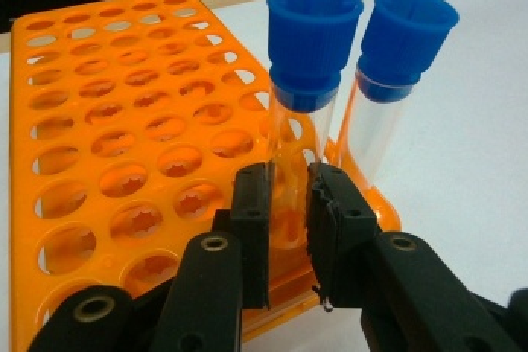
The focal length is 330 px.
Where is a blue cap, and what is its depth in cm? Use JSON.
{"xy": [312, 23], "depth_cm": 4.4}
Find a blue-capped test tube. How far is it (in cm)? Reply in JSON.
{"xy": [410, 25], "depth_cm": 6.2}
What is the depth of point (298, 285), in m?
0.091
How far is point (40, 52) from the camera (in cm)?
18.9
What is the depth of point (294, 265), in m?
0.091
